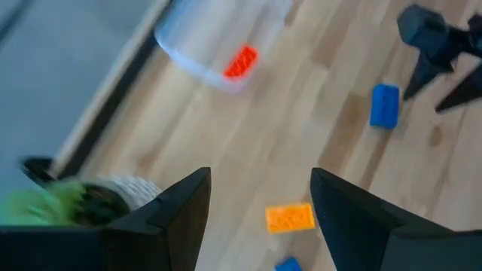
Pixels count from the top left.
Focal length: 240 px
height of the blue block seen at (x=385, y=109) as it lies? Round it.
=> About 2 centimetres
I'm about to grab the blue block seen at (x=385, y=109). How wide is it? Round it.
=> About 4 centimetres
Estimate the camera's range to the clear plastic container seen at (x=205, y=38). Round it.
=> About 40 centimetres
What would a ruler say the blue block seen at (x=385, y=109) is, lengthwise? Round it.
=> About 7 centimetres
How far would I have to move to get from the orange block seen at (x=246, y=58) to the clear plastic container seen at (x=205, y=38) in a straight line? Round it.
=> About 9 centimetres
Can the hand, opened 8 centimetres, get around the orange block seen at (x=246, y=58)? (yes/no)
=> Yes
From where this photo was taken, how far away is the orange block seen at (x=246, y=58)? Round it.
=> About 37 centimetres
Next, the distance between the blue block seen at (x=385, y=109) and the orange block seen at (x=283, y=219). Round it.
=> About 22 centimetres
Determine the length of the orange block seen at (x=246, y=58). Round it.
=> About 6 centimetres
